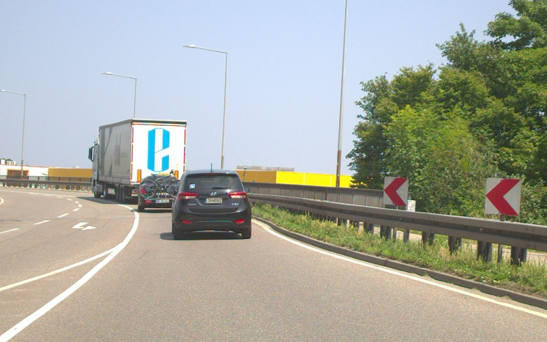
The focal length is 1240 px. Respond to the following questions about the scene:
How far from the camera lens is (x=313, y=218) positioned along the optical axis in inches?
1246

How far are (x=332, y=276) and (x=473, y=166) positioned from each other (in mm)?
14793

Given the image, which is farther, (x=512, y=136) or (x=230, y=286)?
(x=512, y=136)

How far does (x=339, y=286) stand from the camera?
16.6 metres

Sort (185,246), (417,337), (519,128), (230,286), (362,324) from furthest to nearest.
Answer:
(519,128) → (185,246) → (230,286) → (362,324) → (417,337)

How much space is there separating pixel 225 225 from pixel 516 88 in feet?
64.7

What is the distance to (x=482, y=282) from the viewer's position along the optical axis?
16.0m

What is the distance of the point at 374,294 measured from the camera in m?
15.5

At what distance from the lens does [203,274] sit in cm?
1853

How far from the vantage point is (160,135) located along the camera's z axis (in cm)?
5736

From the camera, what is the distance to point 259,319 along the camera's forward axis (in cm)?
1274

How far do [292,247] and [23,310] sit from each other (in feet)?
38.9

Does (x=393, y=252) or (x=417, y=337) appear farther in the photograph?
(x=393, y=252)

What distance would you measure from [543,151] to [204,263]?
16.5 m

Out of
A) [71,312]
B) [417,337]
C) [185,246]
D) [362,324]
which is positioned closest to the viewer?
[417,337]

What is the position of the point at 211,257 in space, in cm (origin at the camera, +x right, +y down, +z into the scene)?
(-111, 152, 2198)

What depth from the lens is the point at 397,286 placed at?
16.7m

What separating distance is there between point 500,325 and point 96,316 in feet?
13.8

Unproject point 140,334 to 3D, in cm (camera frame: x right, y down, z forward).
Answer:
(-125, 152, 1163)

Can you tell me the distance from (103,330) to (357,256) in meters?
10.6

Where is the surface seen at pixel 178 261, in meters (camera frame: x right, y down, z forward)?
(-1.60, 1.52, 20.95)

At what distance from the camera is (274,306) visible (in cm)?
1409

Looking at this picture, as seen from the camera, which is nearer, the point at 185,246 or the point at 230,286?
the point at 230,286
